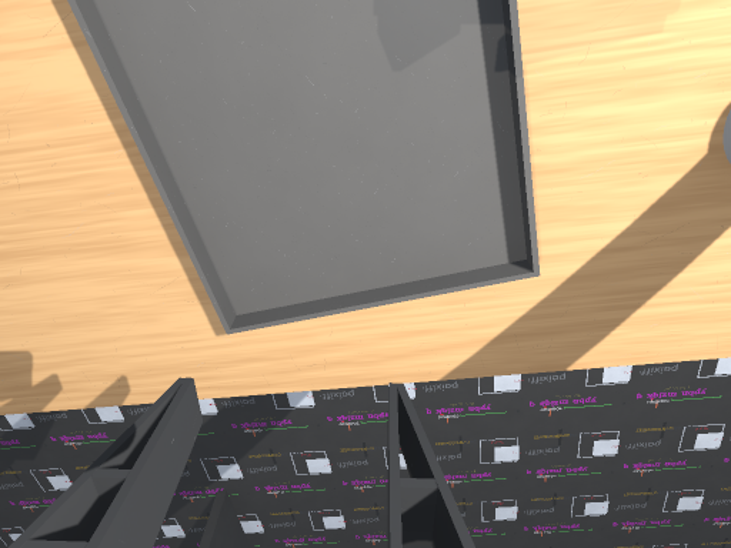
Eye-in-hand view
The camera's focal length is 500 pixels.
Out of the spot at (548, 417) and the tray seen at (329, 144), closest to the camera is the tray seen at (329, 144).
The real-world distance between the tray seen at (329, 144) and the spot at (548, 417) is approximately 1231 mm.
The 3D distance between the spot at (343, 396) and the spot at (603, 334) comes to 983 mm.
Looking through the camera, the spot at (400, 149) is about 358 mm away.
Measured from the camera, the spot at (343, 396) is 1342 mm away.
